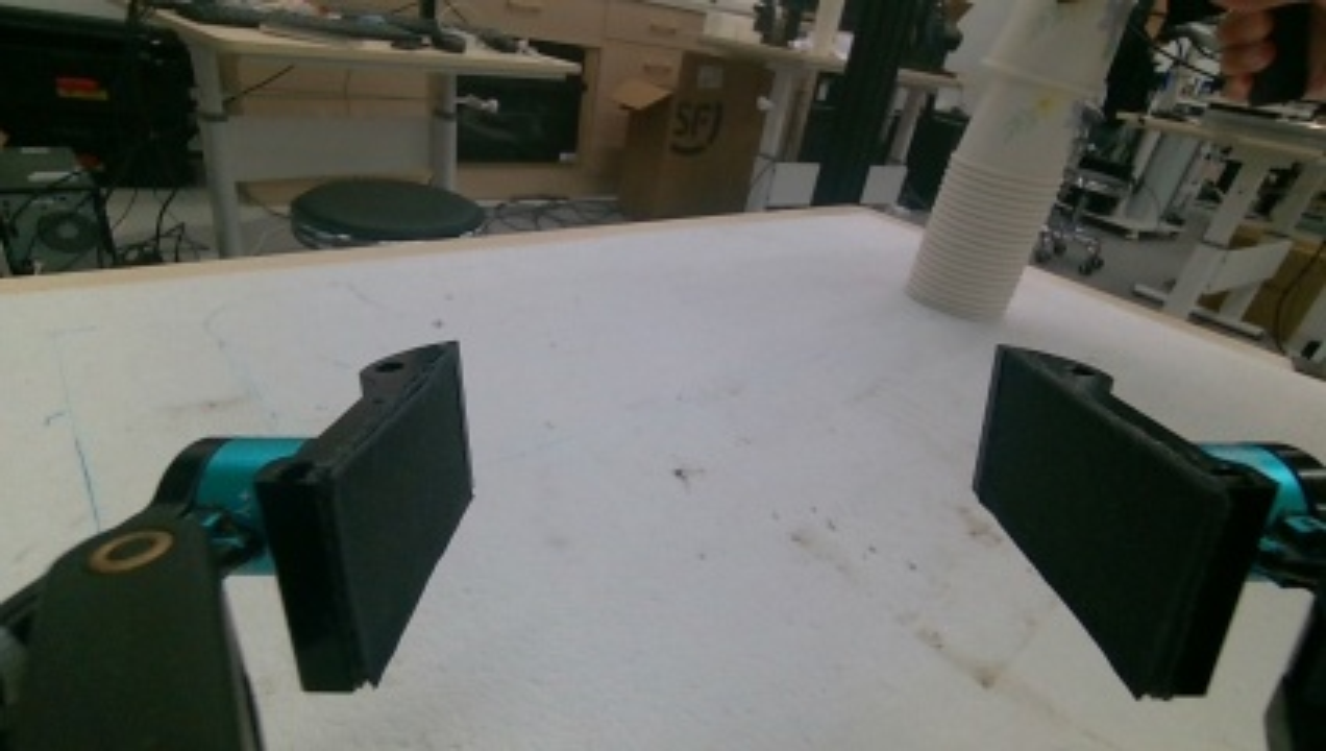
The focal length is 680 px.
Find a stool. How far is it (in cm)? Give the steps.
Pixel: (358, 211)
Endpoints: (292, 212), (483, 212)
Span in pixels = 483 - 292 = 191 px
Physical span ≈ 30.3 cm
Distance from the camera = focal length × physical span / span in pixels = 680 × 30.3 / 191 = 107.9 cm
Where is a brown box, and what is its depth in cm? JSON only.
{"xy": [698, 120], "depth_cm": 258.1}
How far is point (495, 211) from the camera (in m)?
2.63
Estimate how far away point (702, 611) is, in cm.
20.2
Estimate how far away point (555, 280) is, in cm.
41.3
